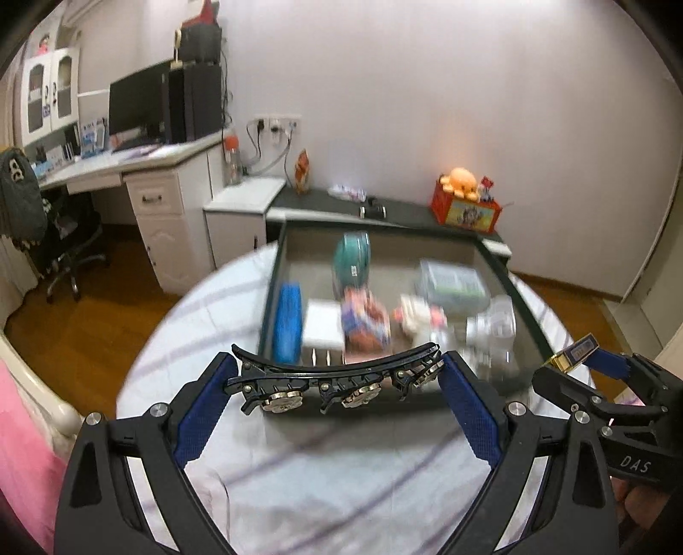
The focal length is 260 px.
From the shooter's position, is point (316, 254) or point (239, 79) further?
point (239, 79)

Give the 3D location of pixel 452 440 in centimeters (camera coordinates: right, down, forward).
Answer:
(10.2, 13.8, 18.1)

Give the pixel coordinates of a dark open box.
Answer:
(277, 278)

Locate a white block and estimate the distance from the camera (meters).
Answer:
[324, 324], 0.242 meters

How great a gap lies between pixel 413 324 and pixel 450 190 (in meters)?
1.078

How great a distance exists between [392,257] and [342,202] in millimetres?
947

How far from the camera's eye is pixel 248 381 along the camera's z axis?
10.1 centimetres

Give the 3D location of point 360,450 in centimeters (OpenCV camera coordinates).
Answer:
(2.0, 13.3, 17.4)

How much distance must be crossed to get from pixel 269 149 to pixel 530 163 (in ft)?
4.892

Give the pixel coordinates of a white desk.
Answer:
(140, 170)

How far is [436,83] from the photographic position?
942 mm

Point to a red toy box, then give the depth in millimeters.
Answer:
[465,209], 1133 millimeters

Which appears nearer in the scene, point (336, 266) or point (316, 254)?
point (336, 266)

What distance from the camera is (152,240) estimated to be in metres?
0.994

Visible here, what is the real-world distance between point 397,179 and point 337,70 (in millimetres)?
656

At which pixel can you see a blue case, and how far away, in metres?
[288, 322], 0.249 metres

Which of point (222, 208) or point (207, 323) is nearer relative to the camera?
point (207, 323)

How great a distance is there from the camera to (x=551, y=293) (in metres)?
1.539

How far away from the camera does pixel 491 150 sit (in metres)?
1.113

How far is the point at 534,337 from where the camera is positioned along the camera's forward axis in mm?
221

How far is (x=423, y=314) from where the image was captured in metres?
0.251

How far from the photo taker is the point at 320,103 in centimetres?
106.9

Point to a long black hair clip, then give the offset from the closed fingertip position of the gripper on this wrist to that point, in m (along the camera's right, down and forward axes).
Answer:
[336, 378], offset (0.001, 0.007, -0.022)
